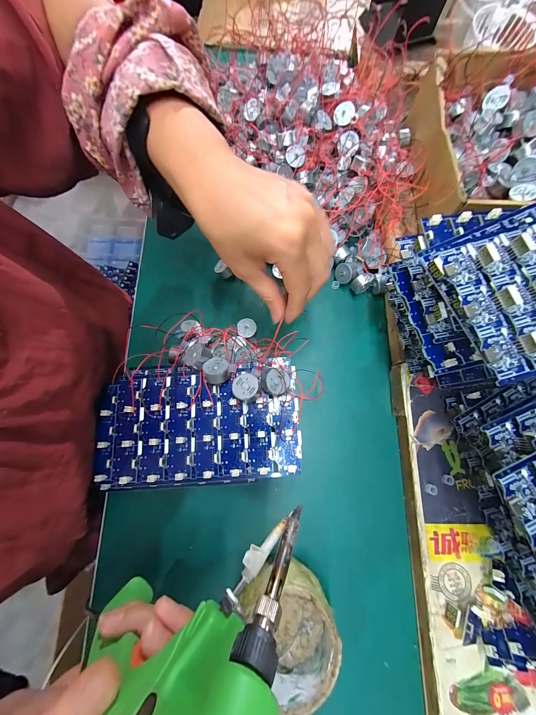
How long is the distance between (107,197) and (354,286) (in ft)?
5.044

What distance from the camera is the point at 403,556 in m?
0.242

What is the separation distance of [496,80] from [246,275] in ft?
1.250

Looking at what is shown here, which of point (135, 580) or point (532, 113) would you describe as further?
point (532, 113)

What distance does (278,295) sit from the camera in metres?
0.211

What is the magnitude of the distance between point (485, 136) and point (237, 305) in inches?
13.56

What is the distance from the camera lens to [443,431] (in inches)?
9.95

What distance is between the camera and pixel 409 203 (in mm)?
308

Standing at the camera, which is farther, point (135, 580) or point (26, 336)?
point (135, 580)

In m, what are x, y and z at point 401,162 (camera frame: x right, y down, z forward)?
(0.158, -0.231, 0.304)

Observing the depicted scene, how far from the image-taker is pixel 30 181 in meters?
0.215

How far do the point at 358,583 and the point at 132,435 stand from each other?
25.1 centimetres

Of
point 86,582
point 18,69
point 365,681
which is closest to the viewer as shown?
point 18,69

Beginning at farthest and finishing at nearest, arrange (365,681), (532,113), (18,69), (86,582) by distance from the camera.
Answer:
(86,582), (532,113), (365,681), (18,69)

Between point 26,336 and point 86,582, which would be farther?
point 86,582

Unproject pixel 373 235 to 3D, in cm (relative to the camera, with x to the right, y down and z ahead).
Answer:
(12.3, -14.2, 29.9)

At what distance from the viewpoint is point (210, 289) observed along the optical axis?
0.320m

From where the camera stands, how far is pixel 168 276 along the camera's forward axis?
0.324m

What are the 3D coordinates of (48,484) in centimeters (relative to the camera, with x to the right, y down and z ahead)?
(-17.4, 10.1, 20.4)

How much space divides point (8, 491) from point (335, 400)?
285mm

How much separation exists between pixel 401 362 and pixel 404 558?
18.7cm

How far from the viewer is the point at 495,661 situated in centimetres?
20.0

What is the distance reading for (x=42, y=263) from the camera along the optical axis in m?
0.223
